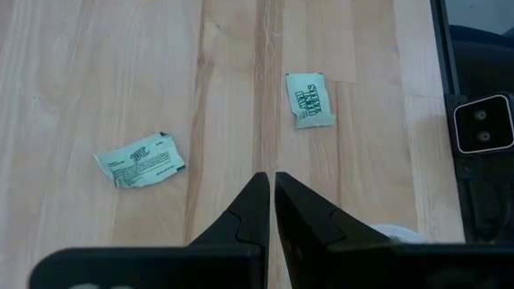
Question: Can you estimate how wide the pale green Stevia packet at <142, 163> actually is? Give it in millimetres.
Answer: 31

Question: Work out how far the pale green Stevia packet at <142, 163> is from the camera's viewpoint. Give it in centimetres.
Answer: 20.3

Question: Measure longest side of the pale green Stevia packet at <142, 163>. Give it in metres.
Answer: 0.048

